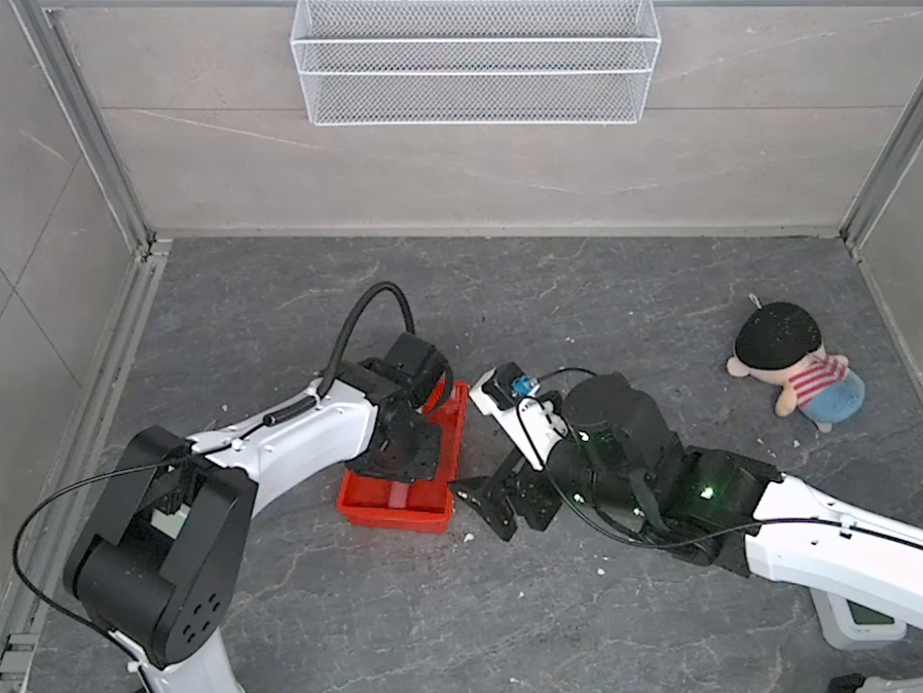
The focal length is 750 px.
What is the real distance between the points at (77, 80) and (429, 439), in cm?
69.3
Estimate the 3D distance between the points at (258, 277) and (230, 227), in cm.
13.8
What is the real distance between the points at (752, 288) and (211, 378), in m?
0.826
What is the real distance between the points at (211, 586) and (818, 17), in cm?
98.2
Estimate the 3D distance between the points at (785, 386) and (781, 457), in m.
0.095
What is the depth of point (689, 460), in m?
0.602
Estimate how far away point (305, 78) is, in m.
0.903
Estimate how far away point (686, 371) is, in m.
1.063
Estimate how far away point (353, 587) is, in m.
0.872
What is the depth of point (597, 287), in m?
1.172
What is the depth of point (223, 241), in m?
1.230
